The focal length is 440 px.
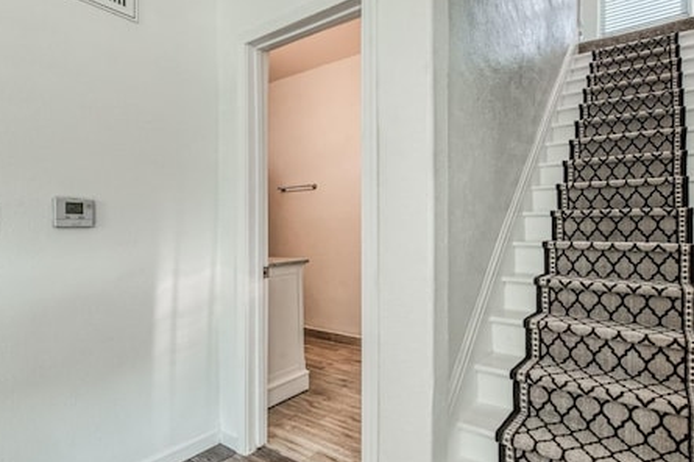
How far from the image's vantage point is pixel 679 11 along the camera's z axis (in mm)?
4180

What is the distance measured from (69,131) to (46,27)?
1.31 ft

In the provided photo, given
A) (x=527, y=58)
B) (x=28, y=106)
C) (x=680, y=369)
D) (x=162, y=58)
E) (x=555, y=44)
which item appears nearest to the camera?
(x=680, y=369)

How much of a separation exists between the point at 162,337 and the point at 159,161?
2.65 feet

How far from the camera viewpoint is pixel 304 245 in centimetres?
459

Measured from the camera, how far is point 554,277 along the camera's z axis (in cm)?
199

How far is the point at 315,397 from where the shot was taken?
2951 millimetres

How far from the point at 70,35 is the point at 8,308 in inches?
41.9

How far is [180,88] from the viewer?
2.21 m

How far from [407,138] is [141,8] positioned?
1.41 m

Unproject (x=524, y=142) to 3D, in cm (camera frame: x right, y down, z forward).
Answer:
(106, -53, 250)

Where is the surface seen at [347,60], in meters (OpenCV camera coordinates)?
(0.02, -1.62, 4.13)

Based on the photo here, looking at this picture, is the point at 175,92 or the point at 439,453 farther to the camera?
the point at 175,92

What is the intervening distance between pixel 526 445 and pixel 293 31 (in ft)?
6.31

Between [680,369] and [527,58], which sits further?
[527,58]

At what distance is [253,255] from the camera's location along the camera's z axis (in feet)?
7.27

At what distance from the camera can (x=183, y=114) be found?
2.22 m

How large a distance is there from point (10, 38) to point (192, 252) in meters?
1.08

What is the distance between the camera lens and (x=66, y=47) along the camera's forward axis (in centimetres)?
186

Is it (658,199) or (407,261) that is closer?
(407,261)

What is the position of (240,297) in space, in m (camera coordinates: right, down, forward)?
(-0.49, 0.31, 2.24)

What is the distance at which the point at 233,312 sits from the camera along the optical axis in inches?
90.4

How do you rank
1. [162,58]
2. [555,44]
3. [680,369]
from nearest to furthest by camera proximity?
[680,369] < [162,58] < [555,44]
